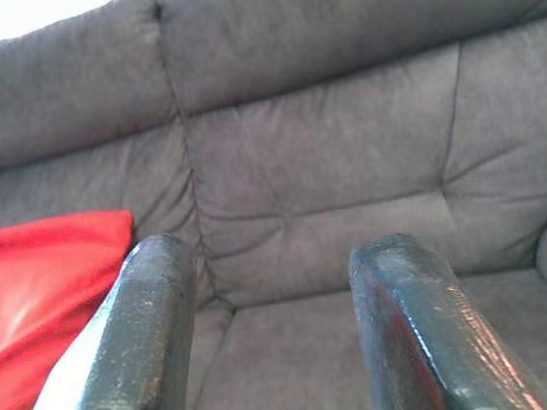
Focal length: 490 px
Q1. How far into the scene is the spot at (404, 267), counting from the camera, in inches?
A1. around 3.1 in

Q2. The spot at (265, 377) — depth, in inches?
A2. around 22.9 in

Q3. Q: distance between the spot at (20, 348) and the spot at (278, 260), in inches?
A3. around 15.0 in

